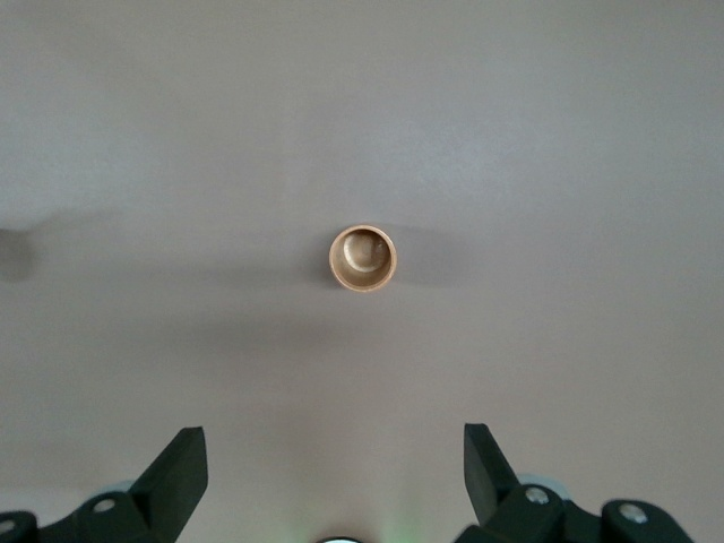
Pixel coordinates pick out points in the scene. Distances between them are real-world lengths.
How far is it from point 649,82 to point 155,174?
712 mm

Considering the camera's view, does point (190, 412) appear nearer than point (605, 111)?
No

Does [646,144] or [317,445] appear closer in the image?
[646,144]

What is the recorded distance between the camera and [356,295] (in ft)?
2.183

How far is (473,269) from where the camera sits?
651 millimetres

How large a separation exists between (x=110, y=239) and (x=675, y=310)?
0.862m

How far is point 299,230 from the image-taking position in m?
0.651

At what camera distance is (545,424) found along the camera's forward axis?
2.266 ft

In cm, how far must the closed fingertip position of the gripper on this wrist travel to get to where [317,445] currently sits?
59.5

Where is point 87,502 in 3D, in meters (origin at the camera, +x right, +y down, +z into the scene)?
(-0.066, 0.055, 0.104)

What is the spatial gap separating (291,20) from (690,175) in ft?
1.975

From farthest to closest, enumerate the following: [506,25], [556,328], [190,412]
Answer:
[190,412] > [556,328] > [506,25]

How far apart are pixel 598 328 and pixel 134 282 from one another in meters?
0.716

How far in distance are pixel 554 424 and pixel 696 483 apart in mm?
252

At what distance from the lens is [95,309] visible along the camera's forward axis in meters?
0.684

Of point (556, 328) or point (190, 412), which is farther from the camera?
point (190, 412)

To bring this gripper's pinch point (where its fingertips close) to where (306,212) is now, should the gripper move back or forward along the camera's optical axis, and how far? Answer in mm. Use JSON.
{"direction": "forward", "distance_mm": 482}

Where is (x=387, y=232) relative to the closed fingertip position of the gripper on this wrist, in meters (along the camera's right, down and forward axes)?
(0.044, -0.120, 0.482)

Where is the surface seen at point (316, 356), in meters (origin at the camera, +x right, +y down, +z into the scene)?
(-0.076, 0.131, 0.685)

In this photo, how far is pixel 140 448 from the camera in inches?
28.55

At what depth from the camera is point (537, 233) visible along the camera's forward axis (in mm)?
638

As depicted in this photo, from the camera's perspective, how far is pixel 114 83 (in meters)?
0.622

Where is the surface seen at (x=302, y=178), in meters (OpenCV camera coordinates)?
(-0.091, -0.138, 0.637)

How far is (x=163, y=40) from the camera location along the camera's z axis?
1.999ft

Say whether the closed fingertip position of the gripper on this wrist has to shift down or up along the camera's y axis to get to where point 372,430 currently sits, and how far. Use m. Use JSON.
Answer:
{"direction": "down", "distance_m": 0.193}

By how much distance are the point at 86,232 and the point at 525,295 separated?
67.3 cm

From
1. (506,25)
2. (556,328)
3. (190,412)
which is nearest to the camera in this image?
(506,25)
